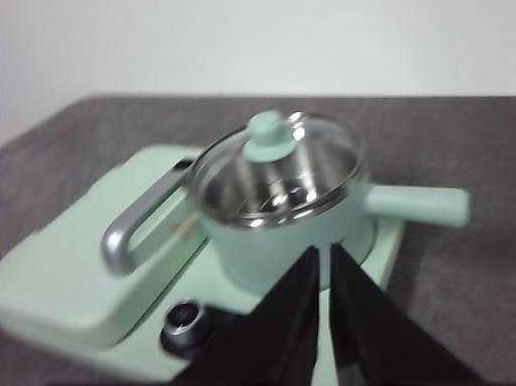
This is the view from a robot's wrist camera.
Side of the steamer near [283, 234] with respect to the end effector: left or right?
=> left
How far away along the pointing direction is the steamer near [283, 234] from the gripper fingertips?
=> 192 mm
